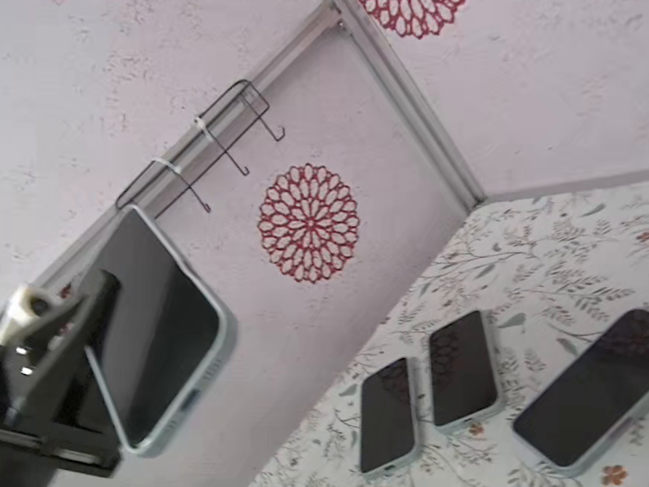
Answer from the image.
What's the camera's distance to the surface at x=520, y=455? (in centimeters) 43.1 cm
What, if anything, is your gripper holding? A phone with a dark screen
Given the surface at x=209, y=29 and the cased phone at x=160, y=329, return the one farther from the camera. The surface at x=209, y=29
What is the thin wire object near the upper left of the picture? A rack with hooks
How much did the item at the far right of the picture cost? Can't tell from the photo
